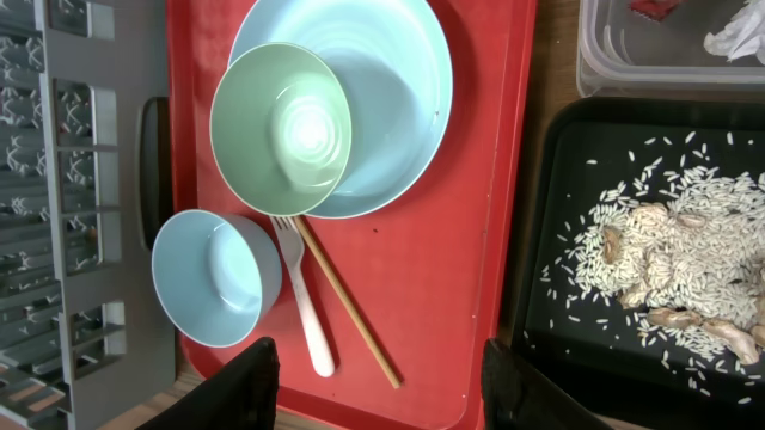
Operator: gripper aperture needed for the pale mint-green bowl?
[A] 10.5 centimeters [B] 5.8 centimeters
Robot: A
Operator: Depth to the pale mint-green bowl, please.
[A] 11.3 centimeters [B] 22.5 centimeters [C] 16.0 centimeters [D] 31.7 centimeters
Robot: D
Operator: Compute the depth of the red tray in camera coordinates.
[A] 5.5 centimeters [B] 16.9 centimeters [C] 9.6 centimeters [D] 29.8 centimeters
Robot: D
